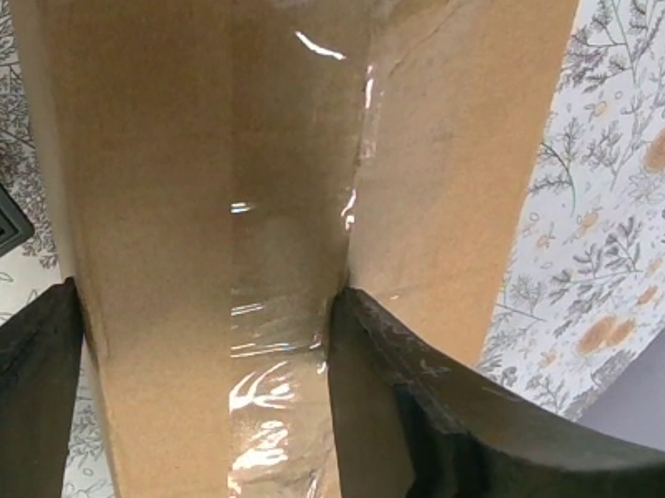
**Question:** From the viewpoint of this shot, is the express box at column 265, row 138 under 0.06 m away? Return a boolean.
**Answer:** False

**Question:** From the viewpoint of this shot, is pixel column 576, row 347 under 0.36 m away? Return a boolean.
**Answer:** False

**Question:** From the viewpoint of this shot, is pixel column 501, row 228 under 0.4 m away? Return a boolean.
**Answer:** True

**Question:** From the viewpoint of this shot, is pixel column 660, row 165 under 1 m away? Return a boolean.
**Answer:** True

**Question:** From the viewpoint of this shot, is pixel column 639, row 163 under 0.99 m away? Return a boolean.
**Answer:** True

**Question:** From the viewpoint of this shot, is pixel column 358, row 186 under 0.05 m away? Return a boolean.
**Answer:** False

